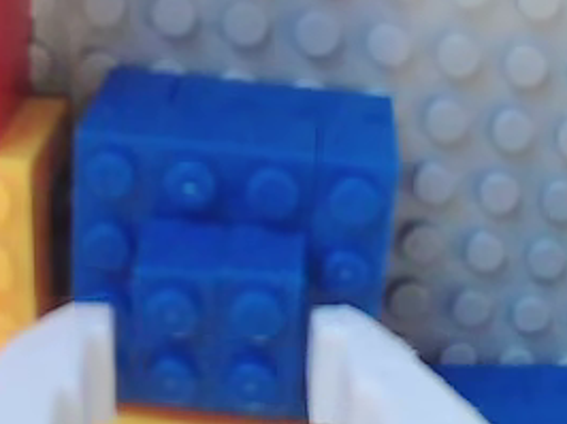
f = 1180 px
<question>What is the depth value of the spot at 408,250 (centimetres)? A rough figure will do.</question>
<answer>14 centimeters</answer>
<question>Distance of the blue brick seen at 231,237 from the lens (centimetres)? A rough figure will do.</question>
<answer>12 centimeters</answer>
<question>Looking at this photo, what's the depth of the spot at 122,175 (centimetres)? A rough figure will do.</question>
<answer>11 centimeters</answer>
